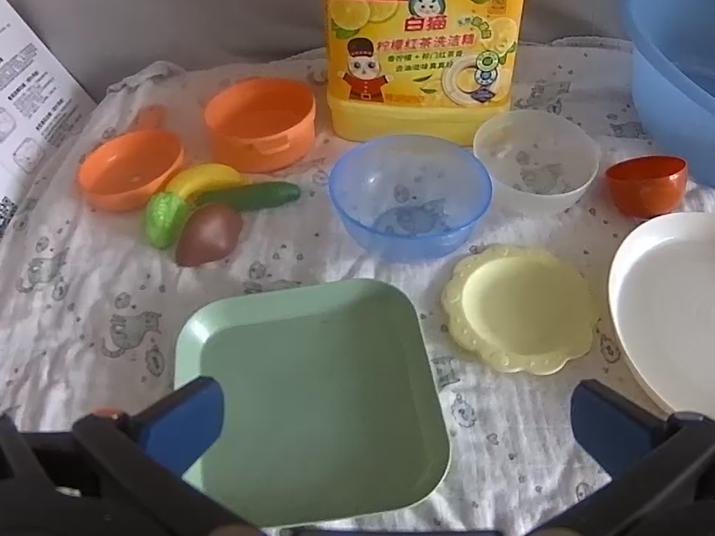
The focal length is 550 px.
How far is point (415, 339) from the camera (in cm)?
30.0
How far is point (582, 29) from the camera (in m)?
0.51
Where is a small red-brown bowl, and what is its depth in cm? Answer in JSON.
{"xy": [646, 185], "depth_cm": 35.8}
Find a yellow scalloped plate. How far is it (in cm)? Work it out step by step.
Location: (518, 308)
Edges: (442, 302), (599, 317)
Span in pixels = √((599 − 442)² + (317 − 302)²) = 158 px
Actual span ≈ 10.0 cm
Distance from the camera = focal length × actual span / span in pixels = 550 × 10.0 / 158 = 34.8 cm
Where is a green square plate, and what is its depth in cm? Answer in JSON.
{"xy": [317, 389], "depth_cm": 29.4}
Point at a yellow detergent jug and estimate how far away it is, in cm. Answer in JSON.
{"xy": [427, 1], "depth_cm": 35.1}
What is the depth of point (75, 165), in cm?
42.4
